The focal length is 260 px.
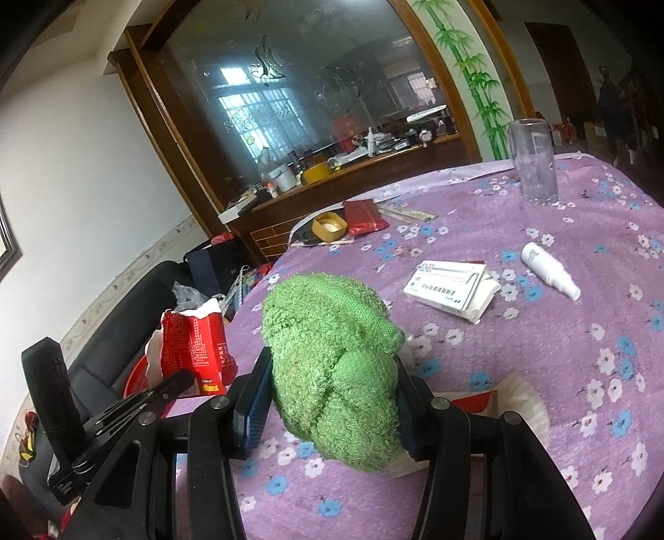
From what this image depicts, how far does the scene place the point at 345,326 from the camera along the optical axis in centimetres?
9.4

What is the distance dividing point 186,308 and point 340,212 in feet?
3.025

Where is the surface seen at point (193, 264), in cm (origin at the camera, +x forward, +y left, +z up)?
(121.0, 70.5, 12.0)

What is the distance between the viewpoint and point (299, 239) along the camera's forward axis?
63.1cm

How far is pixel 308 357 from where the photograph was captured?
0.088m

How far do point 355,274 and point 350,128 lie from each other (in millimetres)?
781

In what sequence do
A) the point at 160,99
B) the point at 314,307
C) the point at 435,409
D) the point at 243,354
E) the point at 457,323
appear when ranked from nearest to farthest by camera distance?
the point at 435,409
the point at 314,307
the point at 457,323
the point at 243,354
the point at 160,99

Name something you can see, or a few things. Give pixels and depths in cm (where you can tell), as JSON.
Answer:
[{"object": "small white bottle", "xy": [548, 270]}, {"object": "white medicine box", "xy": [448, 287], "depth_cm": 24.5}, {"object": "yellow tape roll", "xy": [329, 227], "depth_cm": 55.6}, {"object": "knotted green cloth", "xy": [332, 366], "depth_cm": 8.5}, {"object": "red pouch", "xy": [365, 216], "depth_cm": 54.0}, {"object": "glass mug", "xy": [533, 160]}]

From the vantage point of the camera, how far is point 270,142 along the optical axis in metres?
1.075

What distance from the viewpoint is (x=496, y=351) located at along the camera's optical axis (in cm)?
19.5

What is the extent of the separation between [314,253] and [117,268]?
136.7cm

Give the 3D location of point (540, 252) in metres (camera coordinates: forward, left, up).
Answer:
(0.219, -0.250, 0.040)

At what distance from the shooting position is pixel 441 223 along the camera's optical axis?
0.418m

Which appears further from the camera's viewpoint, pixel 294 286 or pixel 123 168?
pixel 123 168

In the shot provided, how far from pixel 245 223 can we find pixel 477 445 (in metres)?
1.343

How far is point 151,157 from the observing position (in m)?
1.290

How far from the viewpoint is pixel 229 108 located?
1025 mm
